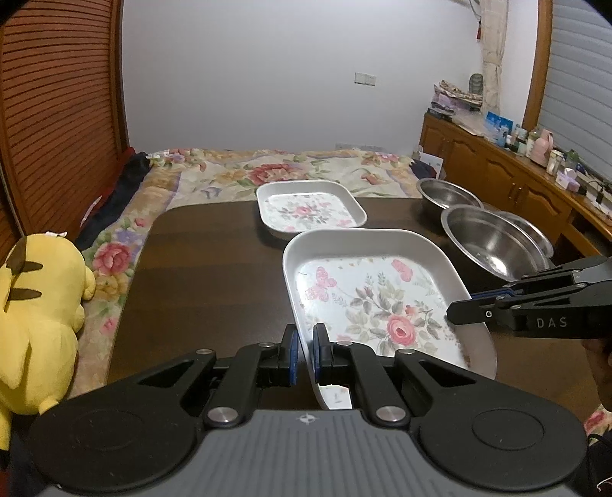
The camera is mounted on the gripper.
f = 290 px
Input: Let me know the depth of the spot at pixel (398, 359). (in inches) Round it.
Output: approx. 4 inches
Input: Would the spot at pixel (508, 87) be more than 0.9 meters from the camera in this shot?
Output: yes
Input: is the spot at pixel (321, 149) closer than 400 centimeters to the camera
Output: yes
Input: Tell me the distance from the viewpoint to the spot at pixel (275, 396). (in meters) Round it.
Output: approx. 0.21 meters
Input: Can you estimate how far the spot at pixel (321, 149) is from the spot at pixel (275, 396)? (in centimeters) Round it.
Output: approx. 223 centimeters
